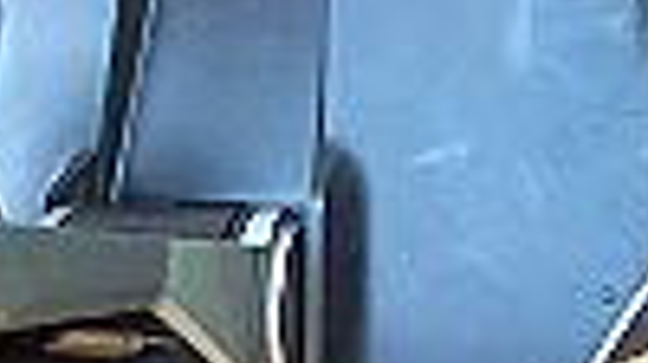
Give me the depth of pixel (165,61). 54.5 centimetres
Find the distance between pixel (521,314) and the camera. 38.0 centimetres
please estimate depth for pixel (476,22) 43.7 centimetres
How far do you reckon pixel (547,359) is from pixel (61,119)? 43.2 centimetres
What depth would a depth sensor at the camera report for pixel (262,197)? 46.8 centimetres
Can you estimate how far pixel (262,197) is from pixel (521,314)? 20.8 centimetres
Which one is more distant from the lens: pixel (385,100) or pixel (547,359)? Pixel (385,100)
